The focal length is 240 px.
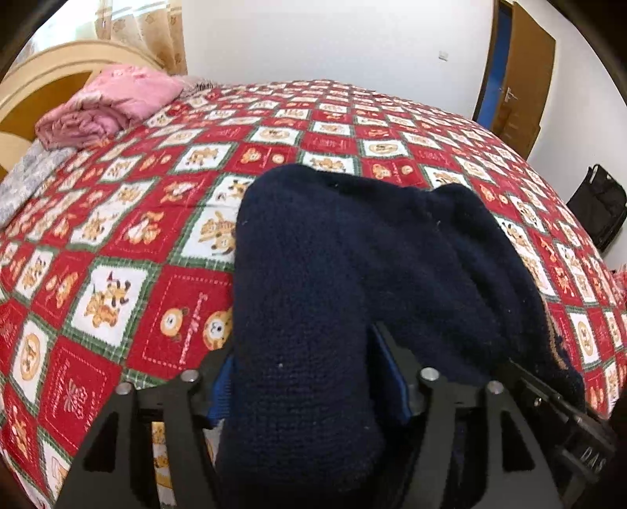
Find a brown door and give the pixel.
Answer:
[521, 71]

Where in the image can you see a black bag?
(600, 204)

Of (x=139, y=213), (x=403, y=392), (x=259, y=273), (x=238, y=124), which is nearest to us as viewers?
(x=403, y=392)

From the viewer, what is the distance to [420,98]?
1523 mm

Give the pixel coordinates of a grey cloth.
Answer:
[28, 176]

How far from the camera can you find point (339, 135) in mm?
401

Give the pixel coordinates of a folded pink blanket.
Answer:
(106, 106)

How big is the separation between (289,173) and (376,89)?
203.9 centimetres

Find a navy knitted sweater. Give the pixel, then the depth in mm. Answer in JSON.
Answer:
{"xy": [353, 243], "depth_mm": 131}

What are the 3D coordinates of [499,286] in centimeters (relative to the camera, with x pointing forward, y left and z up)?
(10.9, -11.6, -1.2)

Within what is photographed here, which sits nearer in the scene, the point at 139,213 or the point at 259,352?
the point at 259,352

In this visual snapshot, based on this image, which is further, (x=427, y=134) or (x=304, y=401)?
(x=427, y=134)

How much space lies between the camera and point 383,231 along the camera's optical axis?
0.14 meters

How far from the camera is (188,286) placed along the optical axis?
17.0 cm

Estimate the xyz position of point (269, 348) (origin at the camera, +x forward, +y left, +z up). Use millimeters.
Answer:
(78, 12, -28)

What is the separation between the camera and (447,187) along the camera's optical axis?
172mm

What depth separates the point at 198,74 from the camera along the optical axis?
1.30 meters

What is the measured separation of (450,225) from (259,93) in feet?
2.83

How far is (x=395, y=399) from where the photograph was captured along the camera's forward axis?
0.07 meters

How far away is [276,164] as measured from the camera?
307 millimetres

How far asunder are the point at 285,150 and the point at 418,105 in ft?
3.25

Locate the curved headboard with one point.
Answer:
(51, 71)

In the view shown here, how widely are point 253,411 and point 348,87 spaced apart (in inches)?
50.13
